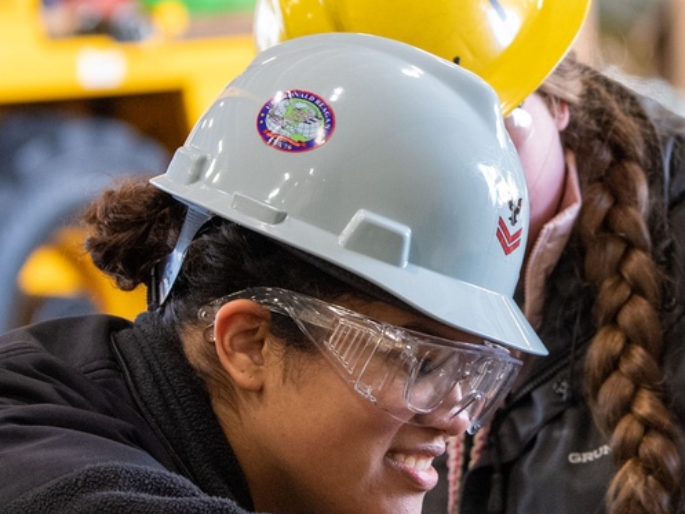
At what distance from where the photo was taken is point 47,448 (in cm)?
132

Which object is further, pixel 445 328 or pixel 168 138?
pixel 168 138

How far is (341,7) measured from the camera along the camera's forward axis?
1.92 metres

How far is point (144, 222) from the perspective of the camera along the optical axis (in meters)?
1.70

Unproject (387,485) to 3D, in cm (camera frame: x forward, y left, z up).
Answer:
(154, -5, -23)

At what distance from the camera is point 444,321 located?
58.3 inches

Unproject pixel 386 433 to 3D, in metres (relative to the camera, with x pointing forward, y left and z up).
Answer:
(1.50, -0.04, -0.18)

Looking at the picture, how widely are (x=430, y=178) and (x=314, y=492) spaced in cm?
34

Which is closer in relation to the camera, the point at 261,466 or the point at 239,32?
the point at 261,466

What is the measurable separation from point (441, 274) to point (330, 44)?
27 centimetres

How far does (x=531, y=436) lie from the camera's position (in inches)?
74.0

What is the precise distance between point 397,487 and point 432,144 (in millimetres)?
354

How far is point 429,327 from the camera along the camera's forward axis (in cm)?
150

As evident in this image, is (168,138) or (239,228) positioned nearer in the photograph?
(239,228)

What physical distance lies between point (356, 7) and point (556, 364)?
51cm

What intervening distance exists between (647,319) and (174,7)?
4.58 m

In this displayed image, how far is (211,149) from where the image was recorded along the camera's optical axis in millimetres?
1576

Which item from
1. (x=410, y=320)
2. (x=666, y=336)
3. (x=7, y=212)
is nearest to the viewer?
(x=410, y=320)

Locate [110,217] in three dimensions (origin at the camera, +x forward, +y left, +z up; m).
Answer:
(1.73, 0.26, 0.04)

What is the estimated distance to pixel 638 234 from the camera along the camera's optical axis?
181 centimetres

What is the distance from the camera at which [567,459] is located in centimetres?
185

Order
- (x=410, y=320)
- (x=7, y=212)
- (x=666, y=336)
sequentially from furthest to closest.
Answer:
(x=7, y=212) → (x=666, y=336) → (x=410, y=320)

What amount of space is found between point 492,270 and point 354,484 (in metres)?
0.26
